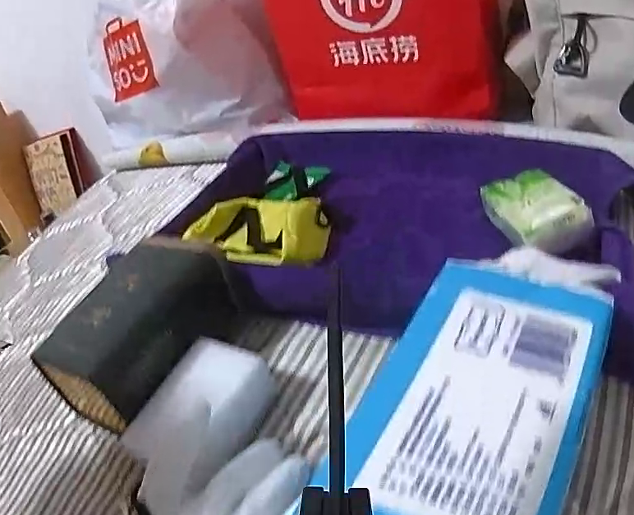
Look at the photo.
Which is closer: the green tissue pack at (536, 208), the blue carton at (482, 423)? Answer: The blue carton
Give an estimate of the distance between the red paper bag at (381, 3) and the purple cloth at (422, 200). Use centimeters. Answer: About 21.9 centimeters
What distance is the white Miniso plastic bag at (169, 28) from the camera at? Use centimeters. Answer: About 50.5 centimeters
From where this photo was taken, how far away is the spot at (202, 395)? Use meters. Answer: About 0.249 meters
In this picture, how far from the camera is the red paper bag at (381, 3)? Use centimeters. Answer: About 46.3 centimeters
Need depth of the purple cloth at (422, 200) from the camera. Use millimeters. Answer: About 408 millimeters
